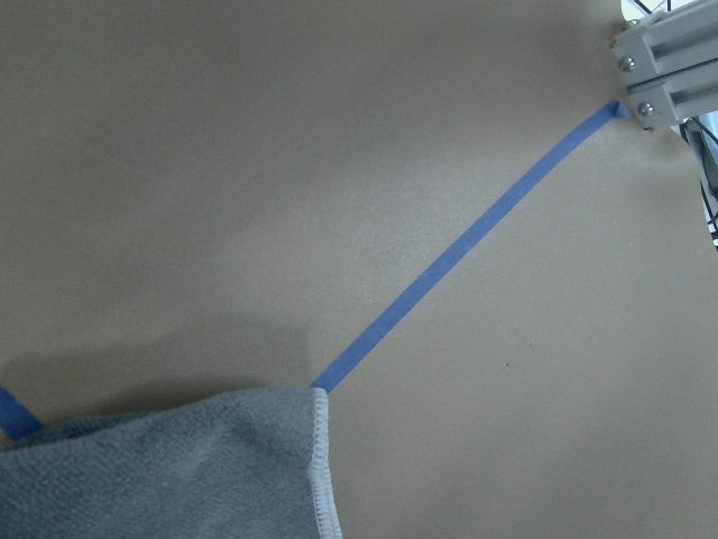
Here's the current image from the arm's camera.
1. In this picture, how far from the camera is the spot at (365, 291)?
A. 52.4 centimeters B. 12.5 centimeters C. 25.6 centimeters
C.
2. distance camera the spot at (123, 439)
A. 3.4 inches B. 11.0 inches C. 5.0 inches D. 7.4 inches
D.
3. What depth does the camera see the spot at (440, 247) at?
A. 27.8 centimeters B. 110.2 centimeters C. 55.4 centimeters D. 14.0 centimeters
A.
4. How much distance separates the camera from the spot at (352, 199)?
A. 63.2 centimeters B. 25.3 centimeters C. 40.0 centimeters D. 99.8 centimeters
B.
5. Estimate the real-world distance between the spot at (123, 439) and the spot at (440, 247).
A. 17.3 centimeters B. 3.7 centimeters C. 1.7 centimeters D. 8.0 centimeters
A.
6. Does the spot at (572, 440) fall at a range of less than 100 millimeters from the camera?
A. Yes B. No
B.
